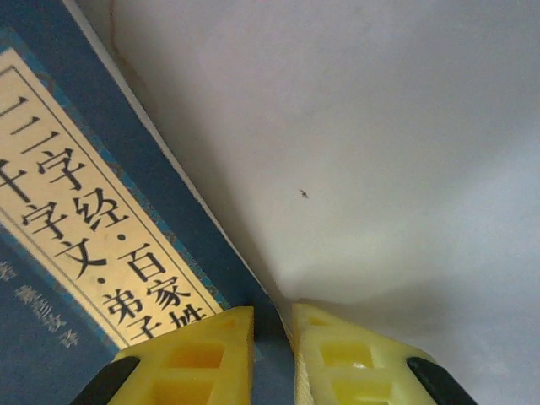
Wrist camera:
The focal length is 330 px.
Quick one: is the book leftward of the tool tip?
yes
depth of the book
8.5cm
How far is the book from the tool's pointing line, up or down, in the wrist camera image?
up: 2.1cm
